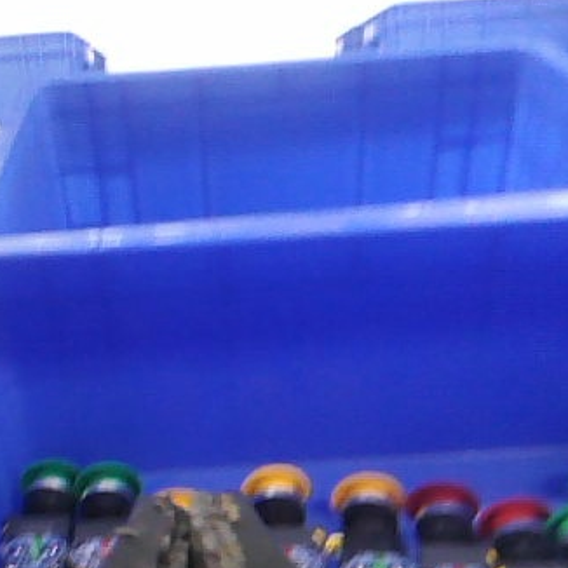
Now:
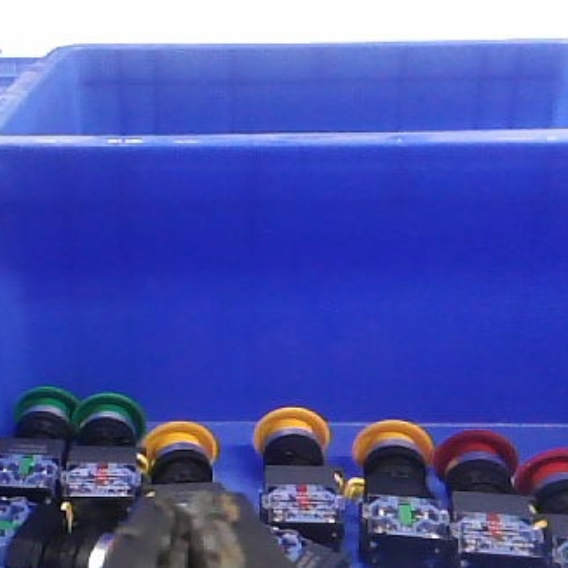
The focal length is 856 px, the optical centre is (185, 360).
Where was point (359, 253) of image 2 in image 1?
[327, 322]
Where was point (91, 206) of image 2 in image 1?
[76, 300]
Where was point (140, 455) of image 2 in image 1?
hidden
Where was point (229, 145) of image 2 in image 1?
[199, 238]
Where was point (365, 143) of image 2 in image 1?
[325, 229]
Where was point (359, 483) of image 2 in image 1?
[338, 537]
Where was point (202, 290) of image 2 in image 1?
[185, 363]
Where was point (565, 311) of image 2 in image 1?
[519, 357]
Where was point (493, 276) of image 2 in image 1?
[452, 333]
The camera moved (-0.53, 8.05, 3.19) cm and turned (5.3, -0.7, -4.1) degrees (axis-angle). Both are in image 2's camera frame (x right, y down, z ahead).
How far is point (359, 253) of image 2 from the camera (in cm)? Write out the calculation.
In image 1: (327, 322)
Lens distortion: small
Corrected for the turn = (327, 322) rotated by (-5.3, 0.7, 4.1) degrees = (337, 412)
Parallax in y = 412 - 253 = 159 px
Pixels from centre = 412 - 360 = 52 px
Depth = (focal length * move down - pixels from centre * move ahead) / parallax = (856 * 8.05 - 52 * 3.19) / 159 = (6890.8 - 165.88) / 159 = 6724.92 / 159 = 42.3 cm
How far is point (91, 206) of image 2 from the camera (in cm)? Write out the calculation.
In image 1: (76, 300)
Lens distortion: small
Corrected for the turn = (76, 300) rotated by (-5.3, 0.7, 4.1) degrees = (89, 372)
Parallax in y = 372 - 206 = 166 px
Pixels from centre = 372 - 360 = 12 px
Depth = (focal length * move down - pixels from centre * move ahead) / parallax = (856 * 8.05 - 12 * 3.19) / 166 = (6890.8 - 38.28) / 166 = 6852.52 / 166 = 41.3 cm
